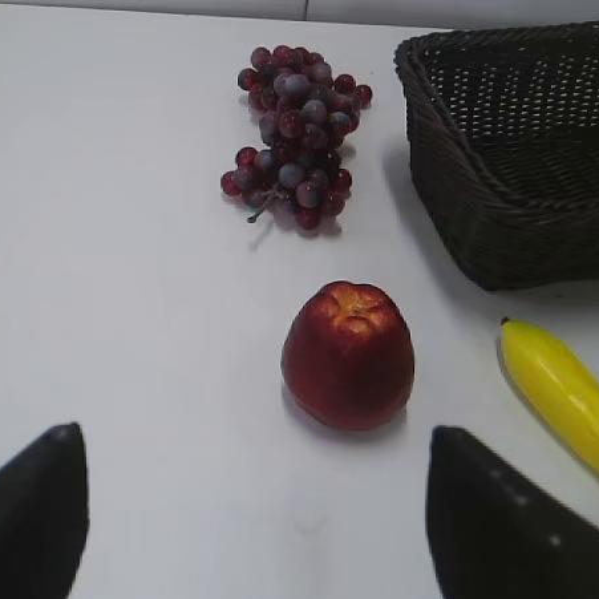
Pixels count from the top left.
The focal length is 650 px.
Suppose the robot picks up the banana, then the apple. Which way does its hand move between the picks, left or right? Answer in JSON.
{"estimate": "left"}
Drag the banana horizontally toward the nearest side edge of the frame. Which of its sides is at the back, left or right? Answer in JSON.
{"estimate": "left"}
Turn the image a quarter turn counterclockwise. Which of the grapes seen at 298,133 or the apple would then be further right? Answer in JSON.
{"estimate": "the apple"}
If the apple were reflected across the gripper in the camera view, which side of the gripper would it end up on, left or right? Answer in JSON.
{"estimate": "left"}
